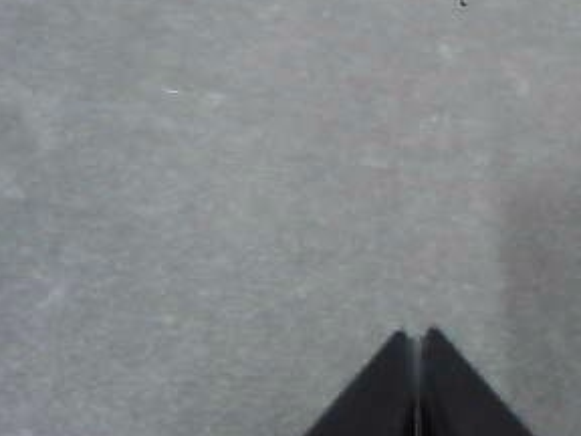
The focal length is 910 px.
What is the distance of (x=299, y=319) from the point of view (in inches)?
11.39

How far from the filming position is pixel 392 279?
0.305m

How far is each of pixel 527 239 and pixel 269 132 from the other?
109 millimetres

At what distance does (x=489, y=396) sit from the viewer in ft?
0.344

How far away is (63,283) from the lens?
0.968 feet

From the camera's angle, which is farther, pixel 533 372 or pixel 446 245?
pixel 446 245

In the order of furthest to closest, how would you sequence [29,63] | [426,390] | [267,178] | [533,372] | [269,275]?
[29,63], [267,178], [269,275], [533,372], [426,390]

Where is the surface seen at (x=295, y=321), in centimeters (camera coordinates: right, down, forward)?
(0.2, 3.2, 28.8)

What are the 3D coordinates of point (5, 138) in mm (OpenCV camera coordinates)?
(-101, -29, 348)

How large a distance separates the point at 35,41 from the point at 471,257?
206mm

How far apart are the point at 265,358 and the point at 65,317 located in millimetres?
59

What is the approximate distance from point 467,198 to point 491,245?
0.025 meters

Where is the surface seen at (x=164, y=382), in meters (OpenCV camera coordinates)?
(-0.034, 0.045, 0.269)

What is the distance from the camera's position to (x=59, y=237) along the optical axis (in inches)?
12.24

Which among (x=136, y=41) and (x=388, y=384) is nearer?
(x=388, y=384)

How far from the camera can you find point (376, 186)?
342 millimetres

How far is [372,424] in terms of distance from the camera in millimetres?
100

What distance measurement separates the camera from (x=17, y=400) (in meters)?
0.263

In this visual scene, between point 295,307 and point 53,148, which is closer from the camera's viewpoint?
point 295,307

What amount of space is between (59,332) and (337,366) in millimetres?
80

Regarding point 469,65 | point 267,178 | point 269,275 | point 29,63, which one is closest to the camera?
point 269,275

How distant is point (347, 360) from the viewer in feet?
0.912

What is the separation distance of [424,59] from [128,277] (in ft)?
0.603
